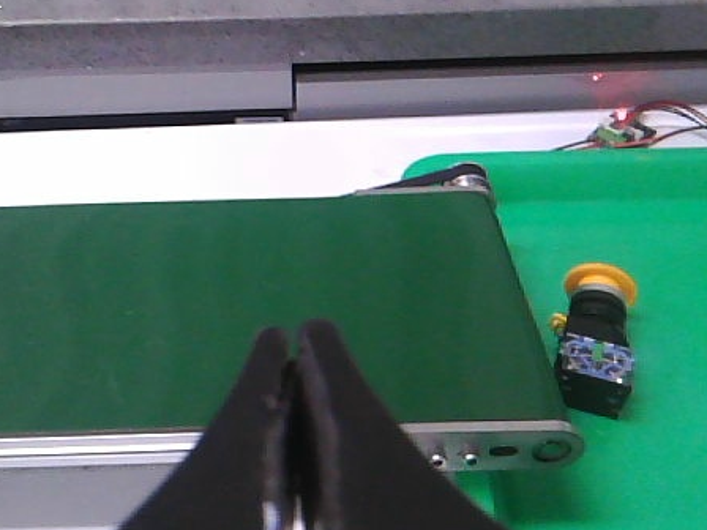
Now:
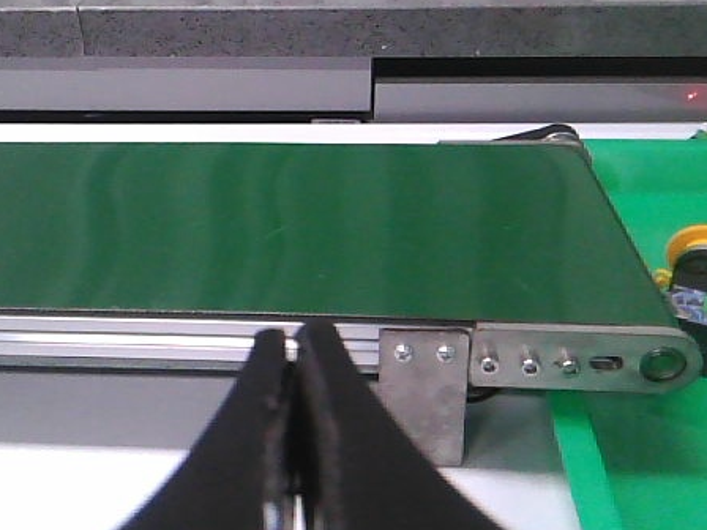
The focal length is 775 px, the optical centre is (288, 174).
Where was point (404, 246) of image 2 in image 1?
hidden
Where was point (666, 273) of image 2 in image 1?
[561, 317]
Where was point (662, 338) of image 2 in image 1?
[548, 433]
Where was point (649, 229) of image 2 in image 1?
[550, 245]
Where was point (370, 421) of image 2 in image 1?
on the gripper
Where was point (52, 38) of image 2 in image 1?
out of view
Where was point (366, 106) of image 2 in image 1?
[289, 104]
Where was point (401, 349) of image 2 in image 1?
hidden
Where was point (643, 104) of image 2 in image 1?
[549, 93]
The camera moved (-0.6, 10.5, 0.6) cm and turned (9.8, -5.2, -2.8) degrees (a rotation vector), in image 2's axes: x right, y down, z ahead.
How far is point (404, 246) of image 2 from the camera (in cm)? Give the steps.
Match in image 1: hidden, so can't triangulate
Estimated depth ≈ 33.5 cm
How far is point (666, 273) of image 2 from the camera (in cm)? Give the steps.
Match in image 1: (561, 317)
Lens distortion: small
With the camera's turn undone = (561, 317) rotated by (-9.8, 5.2, 2.8) degrees = (648, 485)
Disparity in y = 485 − 273 = 212 px
Pixels from centre = 485 − 174 = 311 px
Depth = (focal length × move down − pixels from centre × move ahead) ÷ disparity = (775 × 10.5 − 311 × 0.6) ÷ 212 = (8137.5 − 186.6) ÷ 212 = 7950.9 ÷ 212 = 37.5 cm
